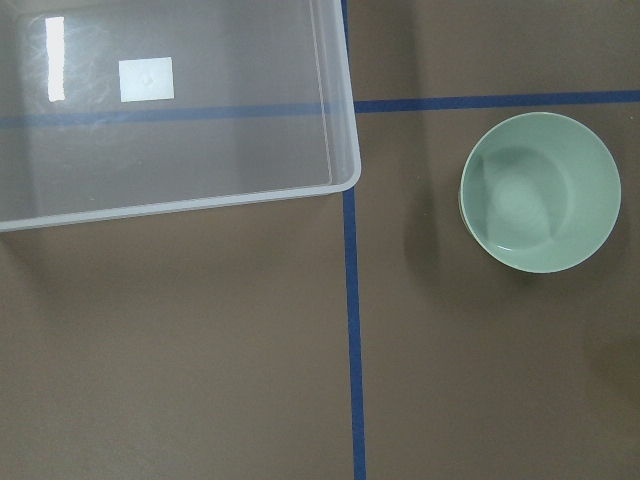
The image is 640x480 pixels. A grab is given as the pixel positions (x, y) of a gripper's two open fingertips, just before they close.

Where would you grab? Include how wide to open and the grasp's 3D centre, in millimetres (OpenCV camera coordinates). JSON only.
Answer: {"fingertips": [[558, 192], [625, 203]], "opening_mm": 56, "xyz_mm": [220, -37, 377]}

